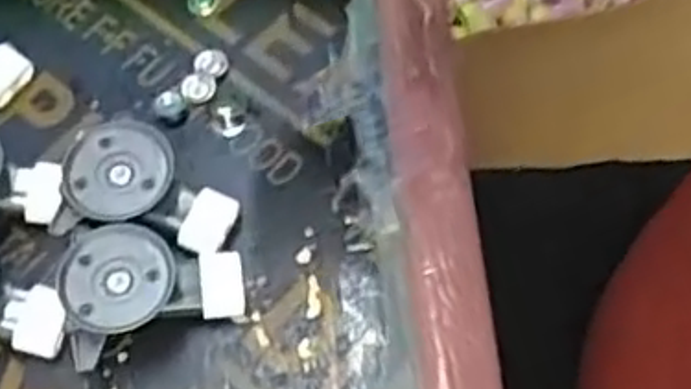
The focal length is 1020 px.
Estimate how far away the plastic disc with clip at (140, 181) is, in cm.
41.2
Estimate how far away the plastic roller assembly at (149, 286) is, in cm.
39.3
